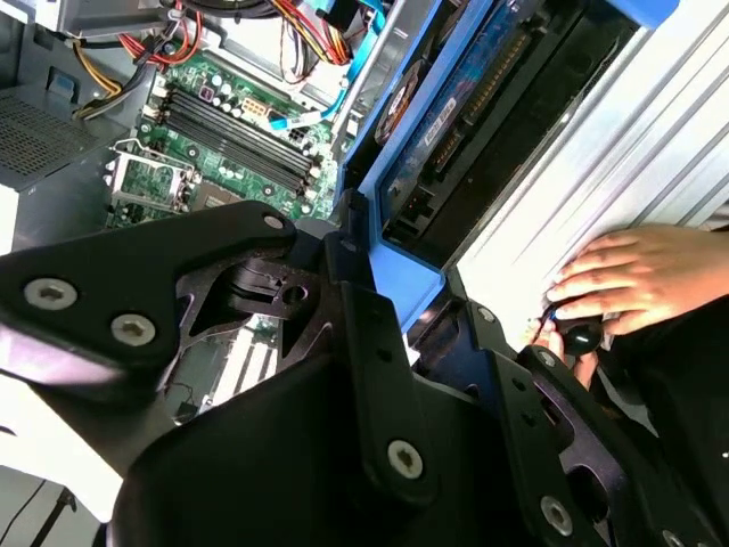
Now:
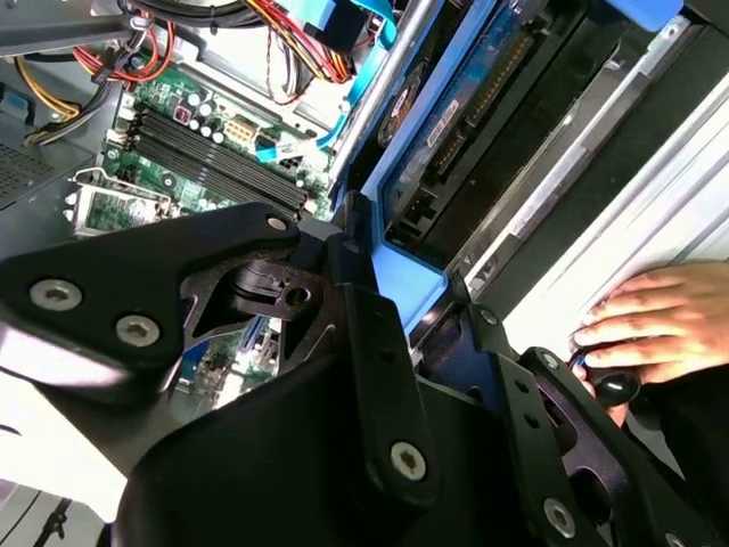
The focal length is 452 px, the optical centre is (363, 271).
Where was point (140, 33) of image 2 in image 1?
[174, 23]
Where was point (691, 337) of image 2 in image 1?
[643, 288]
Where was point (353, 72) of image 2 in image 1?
[351, 56]
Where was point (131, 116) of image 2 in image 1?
[164, 94]
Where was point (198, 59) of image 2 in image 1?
[220, 46]
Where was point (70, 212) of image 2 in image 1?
[109, 177]
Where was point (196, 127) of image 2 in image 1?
[218, 103]
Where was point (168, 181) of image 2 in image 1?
[192, 152]
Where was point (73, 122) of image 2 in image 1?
[113, 100]
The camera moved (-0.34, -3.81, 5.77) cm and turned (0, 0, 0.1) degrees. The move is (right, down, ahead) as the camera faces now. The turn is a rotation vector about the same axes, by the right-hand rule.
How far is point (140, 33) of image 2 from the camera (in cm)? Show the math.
In image 1: (174, 23)
Lens distortion: small
Without the rotation = (174, 23) rotated by (0, 0, -0.1) degrees = (174, 23)
Parallax in x = 174 − 140 = 34 px
Pixels from centre = 174 − 363 = -189 px
Depth = (focal length × move right − pixels from centre × move ahead) / parallax = (452 × (-0.34) − (-189) × 5.77) / 34 = (-153.68 − (-1090.53)) / 34 = 936.85 / 34 = 27.6 cm
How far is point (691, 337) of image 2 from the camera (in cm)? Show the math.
In image 1: (643, 288)
Lens distortion: small
Without the rotation = (643, 288) rotated by (0, 0, -0.1) degrees = (643, 288)
Parallax in y = 288 − 337 = -49 px
Pixels from centre = 288 − 271 = 17 px
Depth = (focal length × move down − pixels from centre × move ahead) / parallax = (452 × (-3.81) − 17 × 5.77) / (-49) = (-1722.12 − 98.09) / (-49) = -1820.21 / (-49) = 37.1 cm
